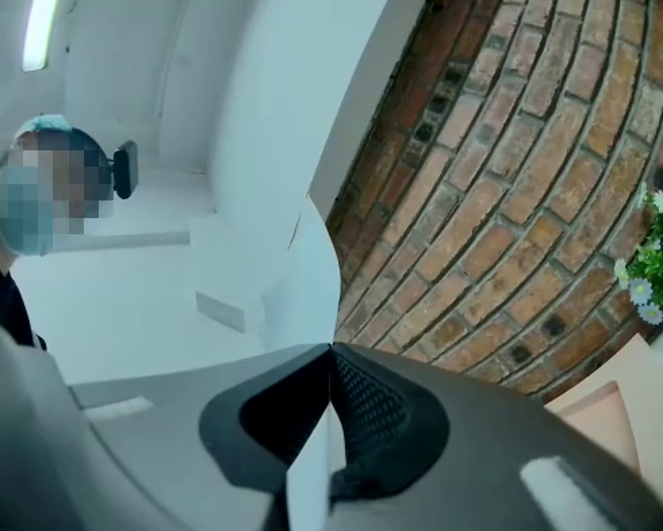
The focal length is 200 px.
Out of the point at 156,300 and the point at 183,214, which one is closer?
the point at 156,300

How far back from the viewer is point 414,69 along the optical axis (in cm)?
32.1

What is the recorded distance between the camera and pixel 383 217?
1.549 feet

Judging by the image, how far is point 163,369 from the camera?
2.030ft

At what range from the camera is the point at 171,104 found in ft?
3.452

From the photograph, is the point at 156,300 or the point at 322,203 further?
the point at 156,300

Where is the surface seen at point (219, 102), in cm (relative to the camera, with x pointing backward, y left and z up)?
(-113.6, 84.6, 119.8)

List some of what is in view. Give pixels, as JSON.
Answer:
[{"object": "brick wall", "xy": [531, 170]}]

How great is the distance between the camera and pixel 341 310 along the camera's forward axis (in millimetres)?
639

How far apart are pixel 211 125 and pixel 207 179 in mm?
455

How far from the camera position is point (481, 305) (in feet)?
1.082

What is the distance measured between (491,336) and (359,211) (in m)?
0.413

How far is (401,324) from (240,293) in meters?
0.642

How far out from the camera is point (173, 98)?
1026 mm

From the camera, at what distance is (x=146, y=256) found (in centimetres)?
88.3

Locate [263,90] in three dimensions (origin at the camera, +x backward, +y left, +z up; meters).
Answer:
(-0.581, 0.258, 0.645)

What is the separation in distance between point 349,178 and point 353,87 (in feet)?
0.799

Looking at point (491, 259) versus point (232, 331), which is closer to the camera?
point (491, 259)
